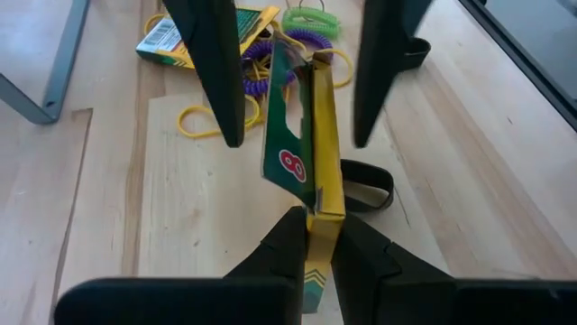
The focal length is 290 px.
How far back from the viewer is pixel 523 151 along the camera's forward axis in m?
0.209

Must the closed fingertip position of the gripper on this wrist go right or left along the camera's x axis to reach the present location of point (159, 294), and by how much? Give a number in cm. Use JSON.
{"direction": "left", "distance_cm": 2.6}

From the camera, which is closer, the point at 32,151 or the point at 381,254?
the point at 381,254

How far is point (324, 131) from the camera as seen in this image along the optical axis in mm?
93

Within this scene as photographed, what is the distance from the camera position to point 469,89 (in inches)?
9.44

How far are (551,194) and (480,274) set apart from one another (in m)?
0.081

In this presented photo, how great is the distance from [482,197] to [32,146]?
31.8 cm

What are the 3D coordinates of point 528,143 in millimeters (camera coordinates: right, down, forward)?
(175, -16, 212)

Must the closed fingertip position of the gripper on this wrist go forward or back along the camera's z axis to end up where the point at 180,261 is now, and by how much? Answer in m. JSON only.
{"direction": "forward", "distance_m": 0.061}

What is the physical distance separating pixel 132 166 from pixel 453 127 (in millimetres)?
237

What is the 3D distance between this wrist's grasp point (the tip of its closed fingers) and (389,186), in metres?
0.089

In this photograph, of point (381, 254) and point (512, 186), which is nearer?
point (381, 254)

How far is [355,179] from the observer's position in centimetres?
18.8

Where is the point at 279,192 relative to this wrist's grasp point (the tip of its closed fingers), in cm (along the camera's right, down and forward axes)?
(-1.8, -0.1, 8.3)

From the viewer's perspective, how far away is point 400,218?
7.20 inches

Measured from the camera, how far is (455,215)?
18.4 centimetres

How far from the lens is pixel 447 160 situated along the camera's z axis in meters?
0.205

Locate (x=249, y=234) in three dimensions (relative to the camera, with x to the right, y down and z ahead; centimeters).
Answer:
(-2.6, 4.2, 17.9)

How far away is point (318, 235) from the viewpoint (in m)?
0.082

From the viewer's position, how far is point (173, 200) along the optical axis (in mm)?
190

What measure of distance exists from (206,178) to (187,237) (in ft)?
0.136

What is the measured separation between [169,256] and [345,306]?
126mm

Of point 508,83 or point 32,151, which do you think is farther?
point 508,83

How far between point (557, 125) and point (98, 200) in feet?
1.101

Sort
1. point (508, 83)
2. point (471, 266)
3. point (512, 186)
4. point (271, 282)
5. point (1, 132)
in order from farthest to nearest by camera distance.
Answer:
point (508, 83), point (1, 132), point (512, 186), point (471, 266), point (271, 282)

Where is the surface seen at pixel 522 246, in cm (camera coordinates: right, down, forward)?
(13.9, 4.9, 17.4)

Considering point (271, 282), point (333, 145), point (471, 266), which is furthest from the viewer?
point (471, 266)
